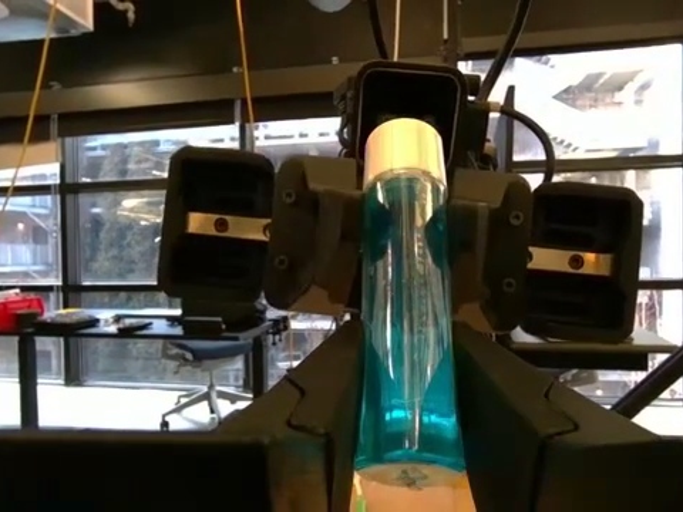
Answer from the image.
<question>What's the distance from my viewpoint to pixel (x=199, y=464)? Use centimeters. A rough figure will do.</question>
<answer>roughly 4 cm</answer>
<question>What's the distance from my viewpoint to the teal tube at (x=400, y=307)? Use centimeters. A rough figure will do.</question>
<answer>roughly 10 cm</answer>
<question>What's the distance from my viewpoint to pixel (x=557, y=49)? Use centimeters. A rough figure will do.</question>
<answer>roughly 309 cm</answer>
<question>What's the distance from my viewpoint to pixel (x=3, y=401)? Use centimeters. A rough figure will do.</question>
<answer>roughly 335 cm</answer>
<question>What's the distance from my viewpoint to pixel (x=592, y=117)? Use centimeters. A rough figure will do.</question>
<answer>roughly 314 cm</answer>
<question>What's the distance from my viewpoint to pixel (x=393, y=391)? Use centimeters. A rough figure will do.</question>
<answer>roughly 9 cm</answer>
